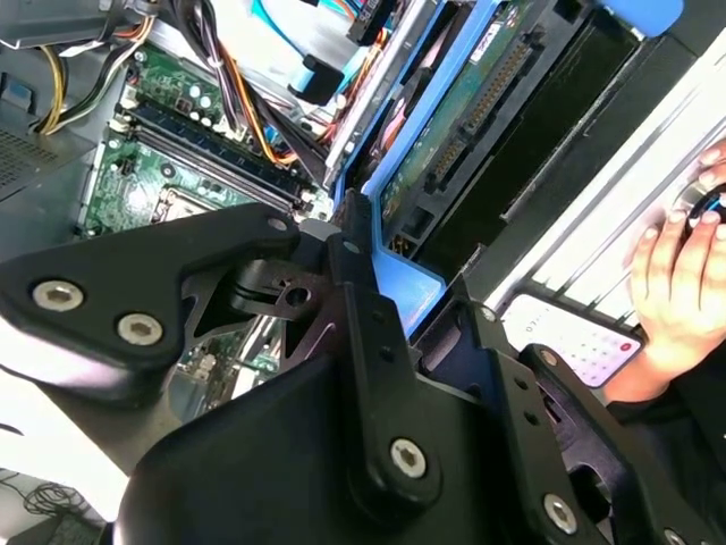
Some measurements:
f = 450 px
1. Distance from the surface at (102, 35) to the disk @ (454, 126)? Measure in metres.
roughly 0.234 meters
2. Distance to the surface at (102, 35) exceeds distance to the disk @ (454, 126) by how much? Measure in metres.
roughly 0.127 meters
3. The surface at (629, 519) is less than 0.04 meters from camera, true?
no
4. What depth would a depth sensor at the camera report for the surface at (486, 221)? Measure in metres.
roughly 0.136 meters
